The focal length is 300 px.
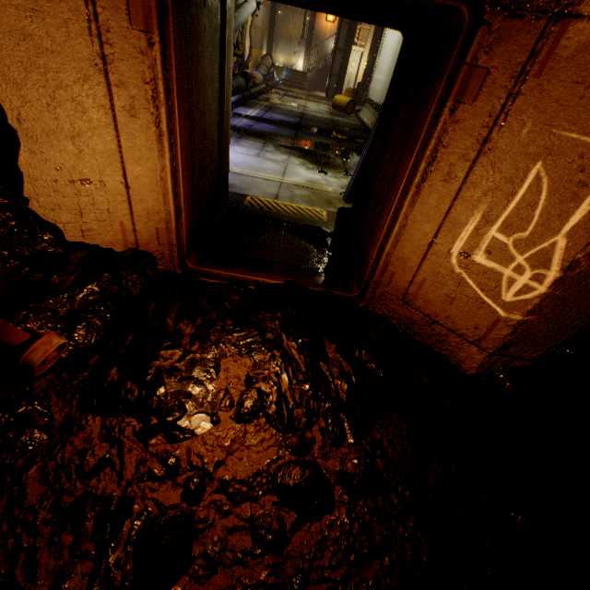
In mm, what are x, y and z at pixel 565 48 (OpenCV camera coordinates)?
(1495, -1362, 1630)

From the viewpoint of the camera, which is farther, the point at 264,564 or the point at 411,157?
the point at 411,157

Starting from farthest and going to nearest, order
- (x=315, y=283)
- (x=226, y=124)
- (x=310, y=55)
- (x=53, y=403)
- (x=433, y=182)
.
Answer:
(x=310, y=55), (x=226, y=124), (x=315, y=283), (x=433, y=182), (x=53, y=403)

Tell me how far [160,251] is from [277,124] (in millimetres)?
10008

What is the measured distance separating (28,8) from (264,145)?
7.18m

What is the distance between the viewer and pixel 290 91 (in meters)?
22.0

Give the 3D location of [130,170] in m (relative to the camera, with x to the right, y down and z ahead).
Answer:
(-1.29, -0.98, 2.31)

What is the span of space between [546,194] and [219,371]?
250cm

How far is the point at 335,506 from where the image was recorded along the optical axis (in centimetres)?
160

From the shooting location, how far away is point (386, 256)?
9.14 ft

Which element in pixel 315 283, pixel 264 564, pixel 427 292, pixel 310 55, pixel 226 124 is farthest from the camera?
pixel 310 55

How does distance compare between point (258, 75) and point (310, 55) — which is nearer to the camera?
point (258, 75)

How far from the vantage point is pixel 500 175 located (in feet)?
6.65

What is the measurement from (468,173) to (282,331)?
1.85 meters

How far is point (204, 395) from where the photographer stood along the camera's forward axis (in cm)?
198

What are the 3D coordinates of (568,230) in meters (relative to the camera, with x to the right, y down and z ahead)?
(1.77, -0.42, 1.91)

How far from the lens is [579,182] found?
5.89ft

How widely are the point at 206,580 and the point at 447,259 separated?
2.57 meters

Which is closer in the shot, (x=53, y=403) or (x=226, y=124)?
(x=53, y=403)

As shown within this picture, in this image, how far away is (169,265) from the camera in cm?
300

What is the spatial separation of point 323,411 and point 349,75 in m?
31.8

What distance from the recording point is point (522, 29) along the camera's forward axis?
5.60ft

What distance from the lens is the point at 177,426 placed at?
1.76m
